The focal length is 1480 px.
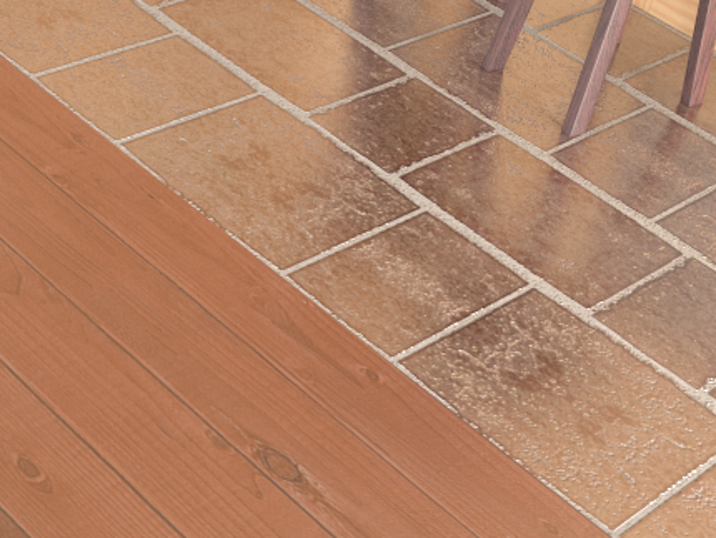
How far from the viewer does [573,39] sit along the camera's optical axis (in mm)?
3840

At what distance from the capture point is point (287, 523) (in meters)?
2.33

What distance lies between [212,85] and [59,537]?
4.57 ft

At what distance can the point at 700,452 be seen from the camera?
265 cm

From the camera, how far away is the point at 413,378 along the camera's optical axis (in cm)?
267

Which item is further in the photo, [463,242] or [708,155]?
[708,155]

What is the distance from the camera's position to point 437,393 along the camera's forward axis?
264cm

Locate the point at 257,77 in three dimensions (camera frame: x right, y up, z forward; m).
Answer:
(-0.23, 0.44, 3.41)

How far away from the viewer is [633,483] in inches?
100

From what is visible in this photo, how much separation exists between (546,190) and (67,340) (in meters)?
1.17

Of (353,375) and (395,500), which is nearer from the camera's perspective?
(395,500)

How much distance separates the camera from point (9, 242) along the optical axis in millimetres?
2773

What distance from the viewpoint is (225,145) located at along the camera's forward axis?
10.4 ft

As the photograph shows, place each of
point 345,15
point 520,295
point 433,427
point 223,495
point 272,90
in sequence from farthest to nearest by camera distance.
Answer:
point 345,15 > point 272,90 > point 520,295 > point 433,427 > point 223,495

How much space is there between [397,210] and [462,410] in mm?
601

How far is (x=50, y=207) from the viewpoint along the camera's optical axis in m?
2.88

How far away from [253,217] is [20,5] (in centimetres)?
93

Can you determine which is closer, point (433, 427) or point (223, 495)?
point (223, 495)

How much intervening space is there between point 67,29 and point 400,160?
2.80 ft

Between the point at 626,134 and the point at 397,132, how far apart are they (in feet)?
1.87

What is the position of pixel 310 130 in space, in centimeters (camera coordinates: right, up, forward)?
(-11, 30, 327)

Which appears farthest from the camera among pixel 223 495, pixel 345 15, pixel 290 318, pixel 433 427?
pixel 345 15

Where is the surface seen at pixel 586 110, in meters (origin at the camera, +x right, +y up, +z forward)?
(0.53, 0.36, 3.42)
